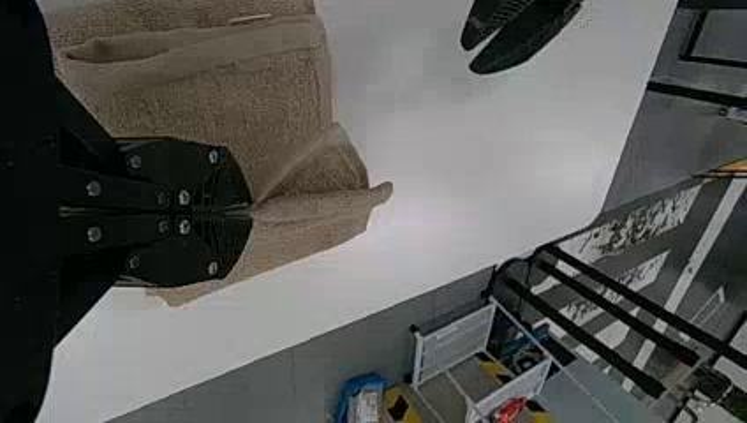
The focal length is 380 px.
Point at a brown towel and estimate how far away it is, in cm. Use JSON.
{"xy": [224, 85], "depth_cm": 27.4}
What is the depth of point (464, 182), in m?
0.478
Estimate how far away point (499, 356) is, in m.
2.401
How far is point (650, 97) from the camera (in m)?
2.252
